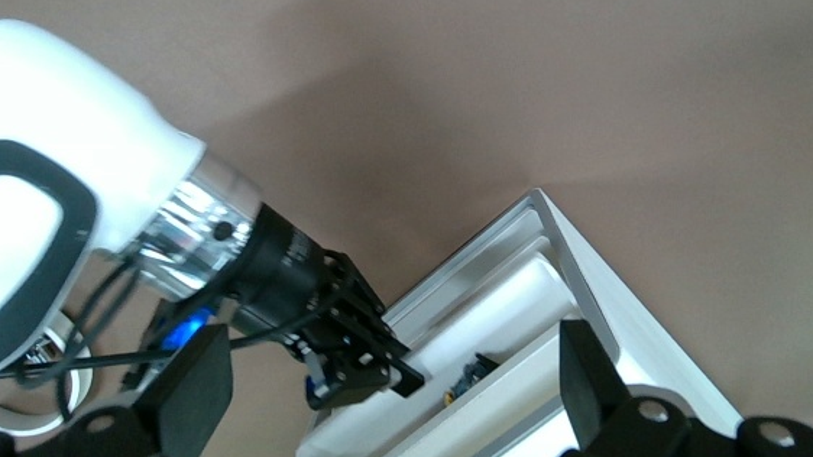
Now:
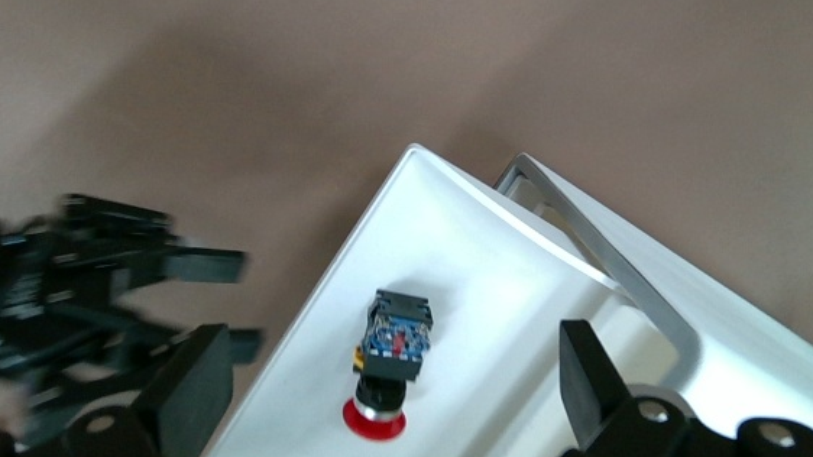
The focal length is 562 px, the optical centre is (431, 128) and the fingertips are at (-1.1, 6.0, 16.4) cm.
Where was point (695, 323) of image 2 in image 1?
[622, 339]
